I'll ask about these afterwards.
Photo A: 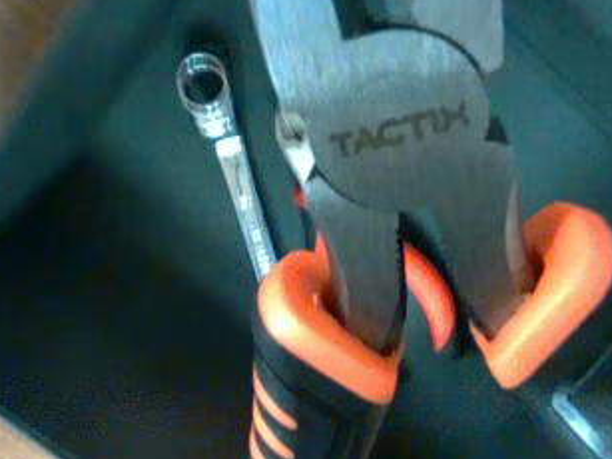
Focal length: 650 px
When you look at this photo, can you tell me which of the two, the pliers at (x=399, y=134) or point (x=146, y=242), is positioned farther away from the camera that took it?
point (x=146, y=242)
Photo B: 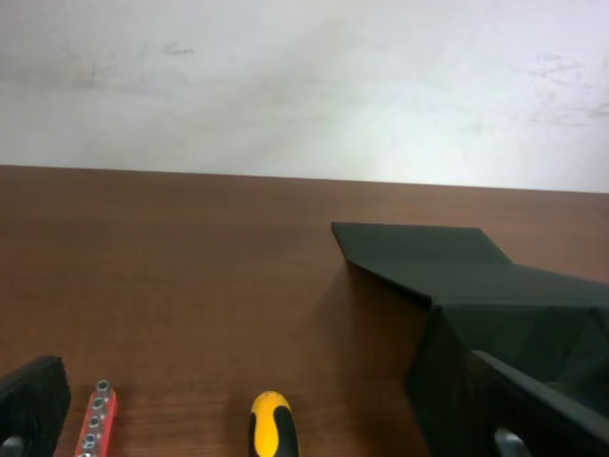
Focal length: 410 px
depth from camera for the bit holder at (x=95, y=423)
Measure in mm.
235
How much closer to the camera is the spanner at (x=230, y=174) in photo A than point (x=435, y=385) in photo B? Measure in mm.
45
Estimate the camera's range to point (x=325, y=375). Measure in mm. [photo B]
319
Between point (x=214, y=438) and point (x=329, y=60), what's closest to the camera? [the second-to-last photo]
point (x=329, y=60)
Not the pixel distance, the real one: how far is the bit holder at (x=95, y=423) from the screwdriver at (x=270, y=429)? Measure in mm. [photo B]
105
